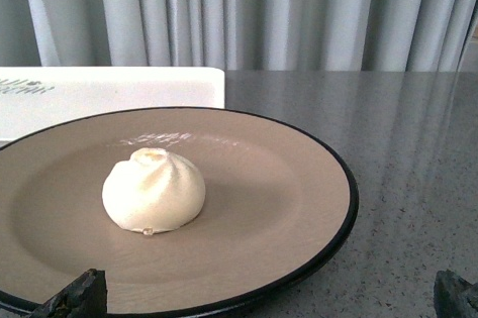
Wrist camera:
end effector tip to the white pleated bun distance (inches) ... 5.1
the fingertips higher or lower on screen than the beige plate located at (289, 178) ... lower
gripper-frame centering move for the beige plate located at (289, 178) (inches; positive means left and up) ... -1.2, -2.1
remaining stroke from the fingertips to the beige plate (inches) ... 6.0
